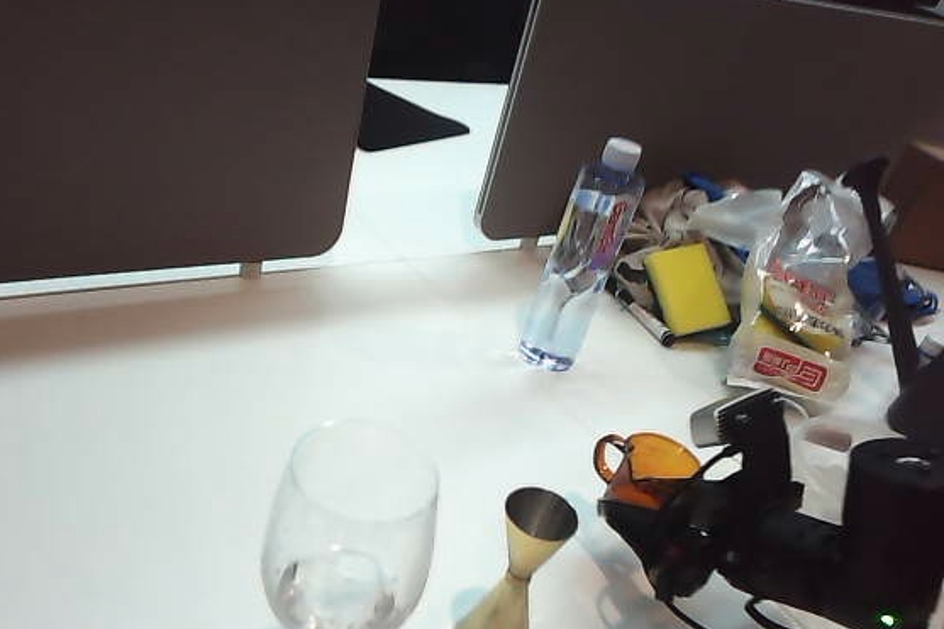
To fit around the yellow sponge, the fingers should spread 7 cm.
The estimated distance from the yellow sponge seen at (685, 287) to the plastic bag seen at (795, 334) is 13 cm.
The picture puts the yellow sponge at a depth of 91 cm.
